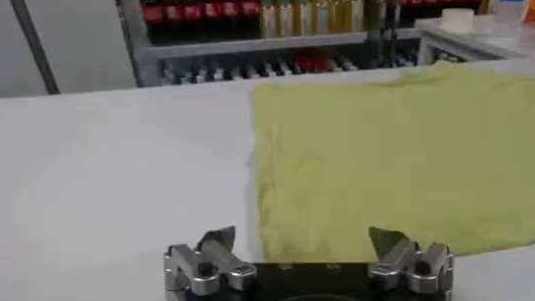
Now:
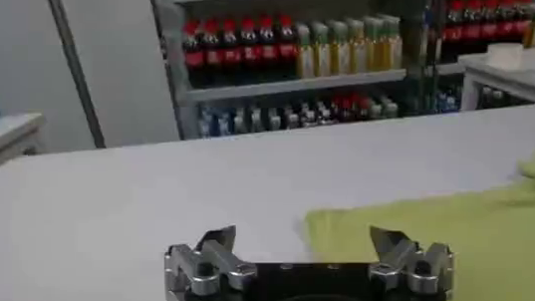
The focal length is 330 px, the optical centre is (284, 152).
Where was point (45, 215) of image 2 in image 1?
out of view
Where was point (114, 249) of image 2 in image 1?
[51, 179]
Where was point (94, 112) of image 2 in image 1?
[49, 69]
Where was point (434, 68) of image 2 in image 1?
[393, 32]
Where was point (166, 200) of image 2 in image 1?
[108, 140]
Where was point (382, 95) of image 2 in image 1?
[343, 57]
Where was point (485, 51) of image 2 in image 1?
[440, 15]
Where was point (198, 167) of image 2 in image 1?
[144, 112]
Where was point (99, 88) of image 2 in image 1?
[53, 43]
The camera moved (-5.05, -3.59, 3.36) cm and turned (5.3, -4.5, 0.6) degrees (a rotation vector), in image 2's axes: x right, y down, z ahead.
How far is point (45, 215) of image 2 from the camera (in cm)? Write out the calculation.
Match in image 1: out of view, so can't triangulate
Depth ≈ 42.5 cm
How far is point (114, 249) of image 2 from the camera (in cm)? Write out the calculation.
Match in image 1: (51, 179)
Lens distortion: small
Without the rotation = (51, 179) rotated by (-5.3, 4.5, -0.6) degrees = (86, 210)
Parallax in y = 210 − 249 = -39 px
Pixels from centre = 210 − 152 = 58 px
Depth = (focal length × move down − pixels from centre × move ahead) / parallax = (330 × (-3.59) − 58 × 3.36) / (-39) = (-1184.7 − 194.88) / (-39) = -1379.58 / (-39) = 35.4 cm
